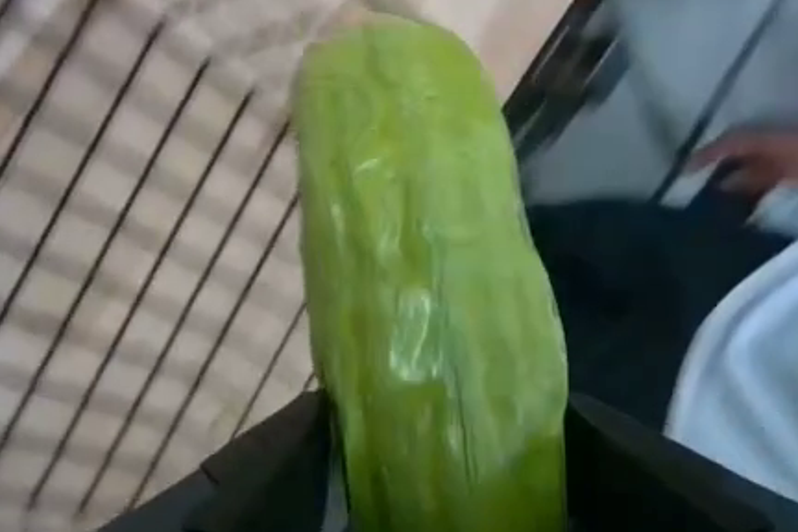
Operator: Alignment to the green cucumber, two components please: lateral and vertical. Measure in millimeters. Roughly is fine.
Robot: Left by 5 mm, up by 27 mm
